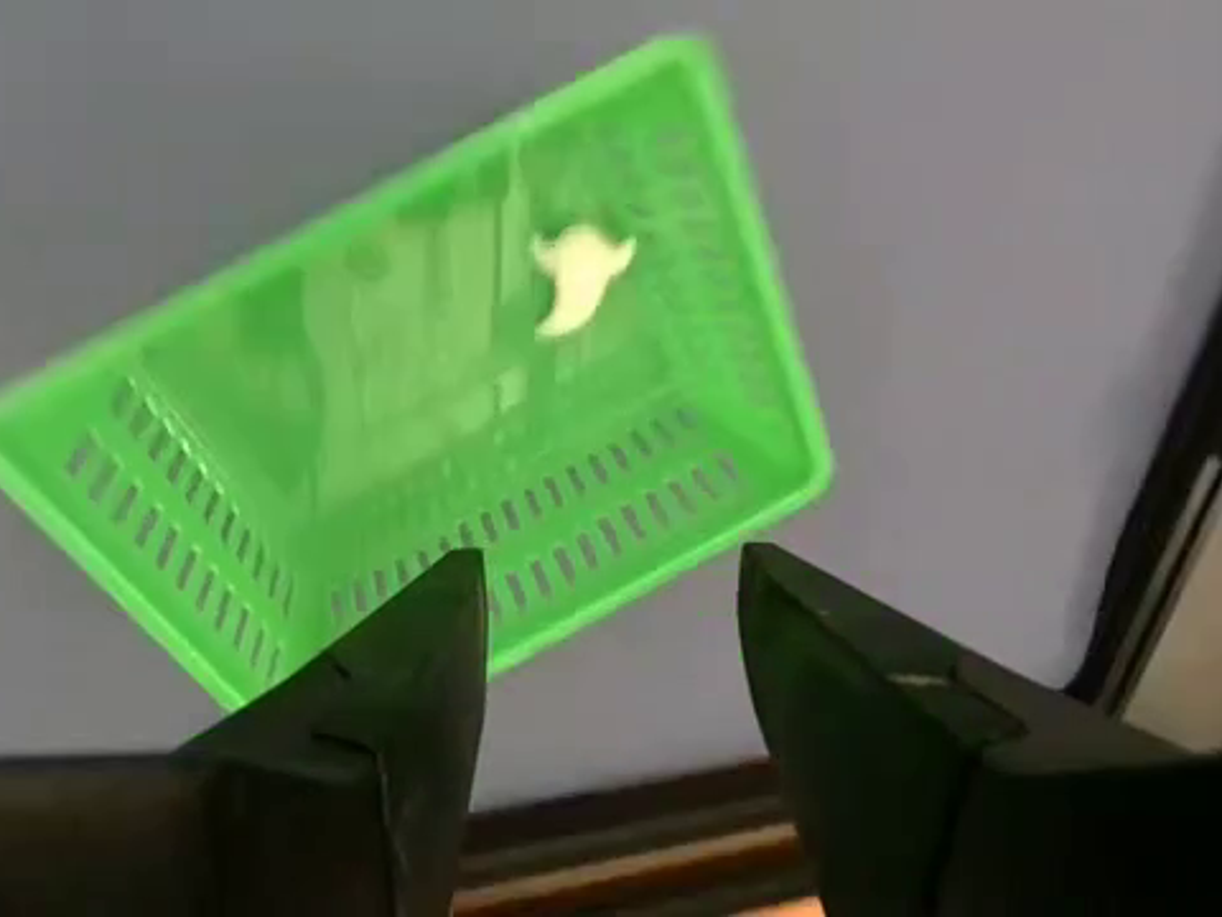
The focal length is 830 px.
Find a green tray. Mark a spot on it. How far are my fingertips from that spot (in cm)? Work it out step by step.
Where the fingertips would meet: pixel (610, 602), depth ≈ 10.9 cm
Green tray: pixel (179, 472), depth ≈ 20.1 cm
Forward = object depth − fingertip depth = 20.1 − 10.9 = 9.2 cm
Right of the fingertips ≈ -9.5 cm
Down from the fingertips ≈ -1.6 cm
Straight-line distance = √(forward² + right² + down²) = √(9.2² + (-9.5)² + (-1.6)²) = 13.3 cm
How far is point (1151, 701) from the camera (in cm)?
35.8
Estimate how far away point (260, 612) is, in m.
0.209
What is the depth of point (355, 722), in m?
0.064
